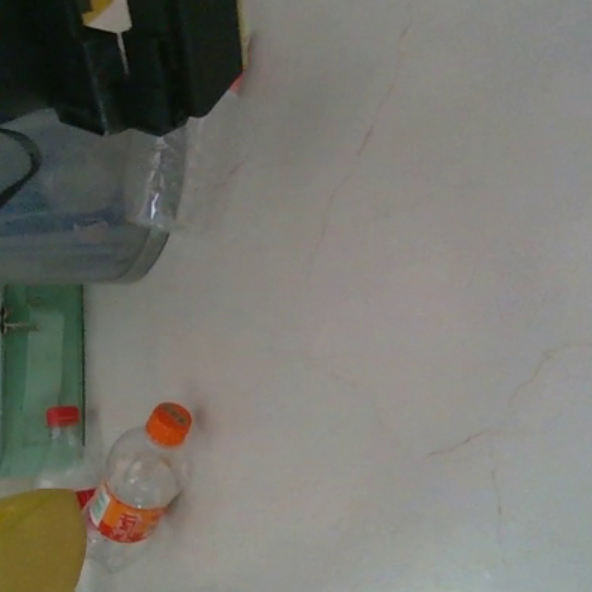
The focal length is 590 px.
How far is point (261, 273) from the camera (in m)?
0.409
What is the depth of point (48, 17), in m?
0.237
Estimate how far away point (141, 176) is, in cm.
42.1
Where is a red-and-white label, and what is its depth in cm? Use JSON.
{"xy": [126, 525], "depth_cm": 44.6}
